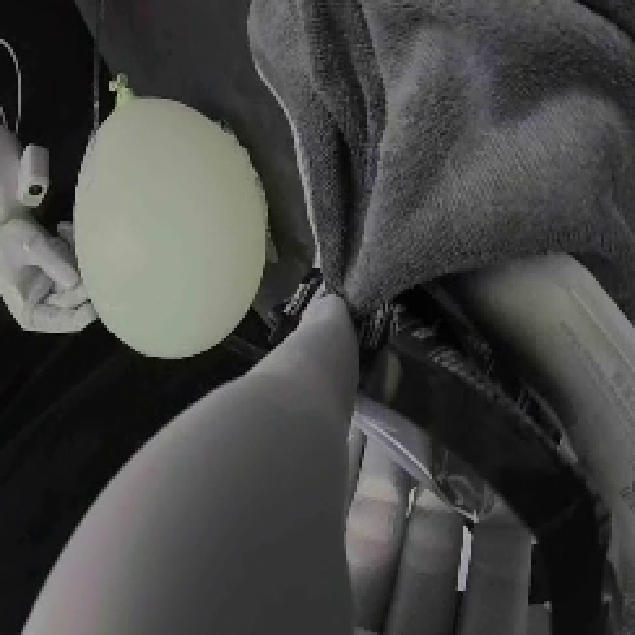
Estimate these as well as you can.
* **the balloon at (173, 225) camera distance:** 22.3cm
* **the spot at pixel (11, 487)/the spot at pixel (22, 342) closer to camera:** the spot at pixel (11, 487)
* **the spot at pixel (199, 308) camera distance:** 24.6cm
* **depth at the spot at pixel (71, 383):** 106.4cm
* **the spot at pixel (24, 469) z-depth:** 89.5cm
